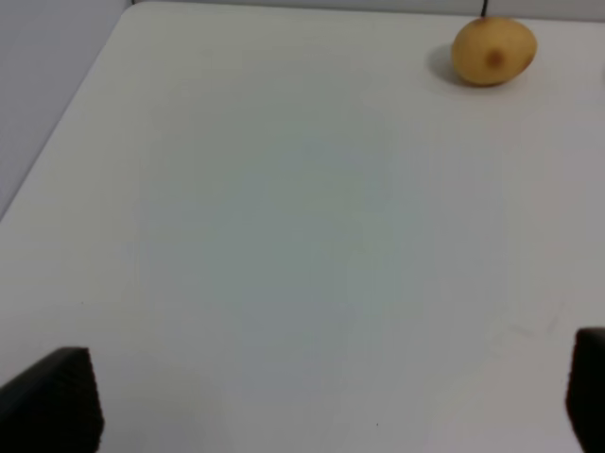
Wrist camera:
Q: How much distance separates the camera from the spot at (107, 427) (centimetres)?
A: 32.7 centimetres
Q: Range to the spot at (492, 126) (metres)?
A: 0.490 metres
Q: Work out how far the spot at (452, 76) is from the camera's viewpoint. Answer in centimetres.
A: 53.9 centimetres
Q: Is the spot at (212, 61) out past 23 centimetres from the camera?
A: yes
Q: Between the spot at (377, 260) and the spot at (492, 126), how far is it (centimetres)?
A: 17.7 centimetres
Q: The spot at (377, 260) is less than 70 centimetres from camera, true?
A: yes
